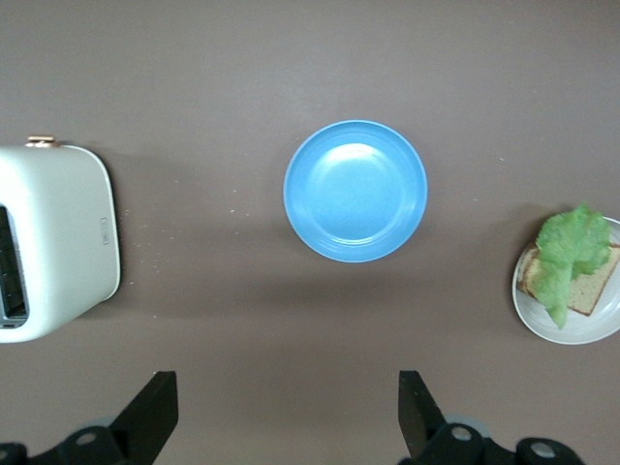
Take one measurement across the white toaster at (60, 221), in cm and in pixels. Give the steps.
Physical size ≈ 22.8 cm
Edge pixels: (60, 145), (60, 325)
Size in the image = 325 − 145 = 180 px
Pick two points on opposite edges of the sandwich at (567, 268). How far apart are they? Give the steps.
Physical size ≈ 14.6 cm
Edge pixels: (543, 303), (603, 218)
Size in the image = √((603 − 543)² + (303 − 218)²) = 104 px
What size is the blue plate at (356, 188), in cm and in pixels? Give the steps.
Physical size ≈ 19.8 cm
Edge pixels: (355, 120), (355, 262)
Size in the image = 262 − 120 = 142 px
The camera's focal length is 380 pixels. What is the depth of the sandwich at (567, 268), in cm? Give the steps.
Distance from the camera = focal length × physical size ÷ size in the image = 380 × 14.6 ÷ 104 = 53.3 cm
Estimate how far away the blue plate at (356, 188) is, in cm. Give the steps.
Distance from the camera = focal length × physical size ÷ size in the image = 380 × 19.8 ÷ 142 = 53.0 cm
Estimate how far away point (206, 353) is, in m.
0.605
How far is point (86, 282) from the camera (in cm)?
48.2
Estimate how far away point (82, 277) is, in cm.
47.2
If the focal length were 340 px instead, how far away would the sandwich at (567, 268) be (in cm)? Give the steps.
Distance from the camera = focal length × physical size ÷ size in the image = 340 × 14.6 ÷ 104 = 47.7 cm
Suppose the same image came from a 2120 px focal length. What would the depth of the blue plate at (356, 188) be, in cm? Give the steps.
Distance from the camera = focal length × physical size ÷ size in the image = 2120 × 19.8 ÷ 142 = 295.6 cm
